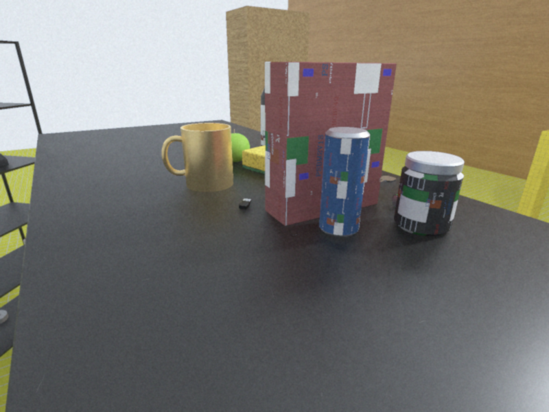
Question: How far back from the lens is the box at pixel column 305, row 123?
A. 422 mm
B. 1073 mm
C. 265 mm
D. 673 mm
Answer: A

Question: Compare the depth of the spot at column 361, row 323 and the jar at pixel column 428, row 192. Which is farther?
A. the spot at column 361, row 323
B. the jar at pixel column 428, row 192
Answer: B

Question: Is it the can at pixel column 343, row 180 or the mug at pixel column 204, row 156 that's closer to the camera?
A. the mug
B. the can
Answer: B

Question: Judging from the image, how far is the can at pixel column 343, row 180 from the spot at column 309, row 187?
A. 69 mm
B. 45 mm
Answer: A

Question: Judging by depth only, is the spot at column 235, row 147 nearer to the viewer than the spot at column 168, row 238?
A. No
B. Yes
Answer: A

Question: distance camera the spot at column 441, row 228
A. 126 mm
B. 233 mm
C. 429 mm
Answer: C

